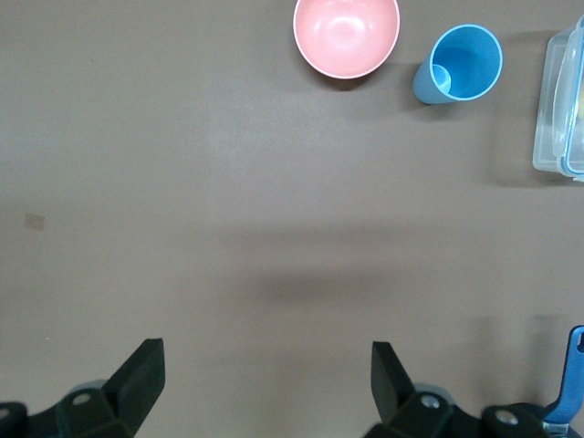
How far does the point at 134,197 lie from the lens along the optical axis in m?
0.538

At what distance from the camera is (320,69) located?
458 mm

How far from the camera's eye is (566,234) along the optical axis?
1.761 feet

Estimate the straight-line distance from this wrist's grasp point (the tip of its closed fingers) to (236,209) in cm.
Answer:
39.0

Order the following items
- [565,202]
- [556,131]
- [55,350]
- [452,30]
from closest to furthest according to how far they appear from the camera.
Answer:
[452,30]
[556,131]
[565,202]
[55,350]

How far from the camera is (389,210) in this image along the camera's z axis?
1.756ft

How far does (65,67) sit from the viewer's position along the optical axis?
0.510 m

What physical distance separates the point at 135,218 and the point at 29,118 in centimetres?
21.3

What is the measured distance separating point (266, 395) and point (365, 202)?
0.359 m

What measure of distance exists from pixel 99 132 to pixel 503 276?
65.7cm

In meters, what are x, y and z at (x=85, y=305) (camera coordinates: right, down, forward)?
(-0.338, 0.137, 0.566)

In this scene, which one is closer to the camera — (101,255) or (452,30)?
(452,30)

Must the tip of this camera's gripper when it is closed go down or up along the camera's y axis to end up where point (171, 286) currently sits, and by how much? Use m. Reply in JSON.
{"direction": "down", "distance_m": 0.046}

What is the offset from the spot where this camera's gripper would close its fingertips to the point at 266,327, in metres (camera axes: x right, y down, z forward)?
(-0.033, 0.112, 0.403)

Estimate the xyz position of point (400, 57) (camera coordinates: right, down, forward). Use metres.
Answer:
(0.151, -0.232, 0.502)

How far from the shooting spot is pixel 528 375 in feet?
1.883

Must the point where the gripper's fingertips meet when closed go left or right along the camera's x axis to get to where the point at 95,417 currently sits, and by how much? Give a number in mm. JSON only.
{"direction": "left", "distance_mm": 45}

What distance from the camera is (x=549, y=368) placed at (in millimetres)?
571

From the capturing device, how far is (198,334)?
1.872ft

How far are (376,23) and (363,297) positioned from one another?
0.397 m

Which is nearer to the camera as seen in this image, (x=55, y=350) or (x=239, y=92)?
(x=239, y=92)

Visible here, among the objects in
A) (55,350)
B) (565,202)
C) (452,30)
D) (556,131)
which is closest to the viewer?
(452,30)

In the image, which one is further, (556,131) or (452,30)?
(556,131)

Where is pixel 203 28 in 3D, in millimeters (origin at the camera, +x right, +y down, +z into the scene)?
(-130, -273, 500)

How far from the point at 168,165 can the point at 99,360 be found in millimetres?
347

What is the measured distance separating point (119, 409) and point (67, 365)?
59.9 cm

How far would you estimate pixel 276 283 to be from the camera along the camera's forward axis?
0.555m
